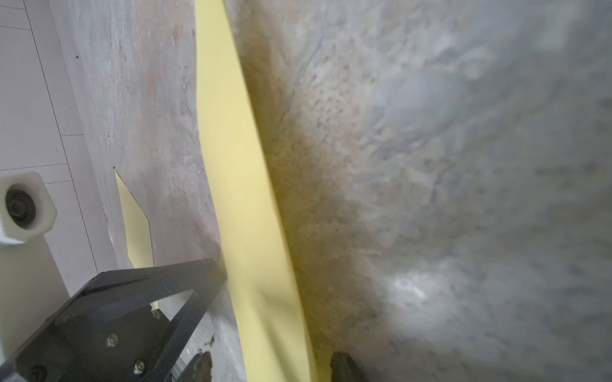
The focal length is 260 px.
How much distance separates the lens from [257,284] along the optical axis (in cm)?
11.3

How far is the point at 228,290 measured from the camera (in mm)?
148

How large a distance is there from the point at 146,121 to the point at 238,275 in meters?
0.159

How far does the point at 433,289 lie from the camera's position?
6.9 centimetres

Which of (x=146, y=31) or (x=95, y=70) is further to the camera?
(x=95, y=70)

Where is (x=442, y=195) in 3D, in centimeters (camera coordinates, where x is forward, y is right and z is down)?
(6.5, 3.0, 0.1)

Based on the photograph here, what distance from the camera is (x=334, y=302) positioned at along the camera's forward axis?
0.303 feet

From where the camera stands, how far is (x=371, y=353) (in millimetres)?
85

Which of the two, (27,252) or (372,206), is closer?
(372,206)

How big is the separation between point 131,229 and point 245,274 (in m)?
0.325

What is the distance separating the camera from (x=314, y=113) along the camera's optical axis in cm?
8.5

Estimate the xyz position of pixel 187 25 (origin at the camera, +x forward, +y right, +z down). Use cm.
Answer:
(13.0, -6.0, -7.6)

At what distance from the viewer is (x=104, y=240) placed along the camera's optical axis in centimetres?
61.1

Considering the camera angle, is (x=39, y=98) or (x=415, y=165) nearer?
(x=415, y=165)

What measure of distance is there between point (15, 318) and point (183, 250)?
0.103 meters

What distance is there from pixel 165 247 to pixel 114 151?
18.5 cm

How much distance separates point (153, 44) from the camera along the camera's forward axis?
0.543 feet
